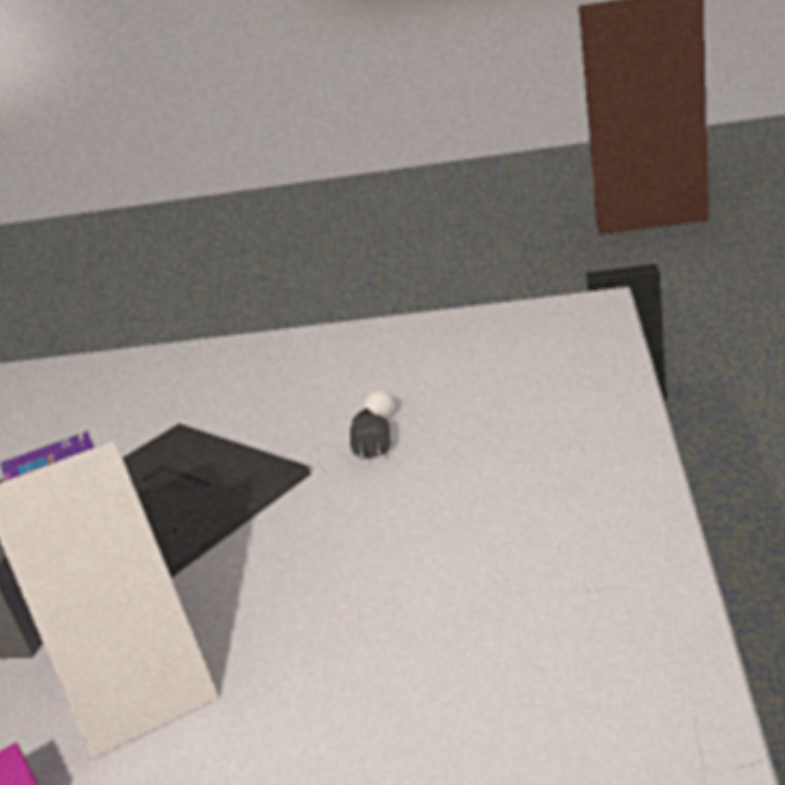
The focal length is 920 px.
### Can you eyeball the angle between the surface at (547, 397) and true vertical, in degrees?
90

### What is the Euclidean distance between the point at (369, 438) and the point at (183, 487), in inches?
6

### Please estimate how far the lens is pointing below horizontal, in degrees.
27

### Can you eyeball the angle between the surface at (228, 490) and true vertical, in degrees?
90

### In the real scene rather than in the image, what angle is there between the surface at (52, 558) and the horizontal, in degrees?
65

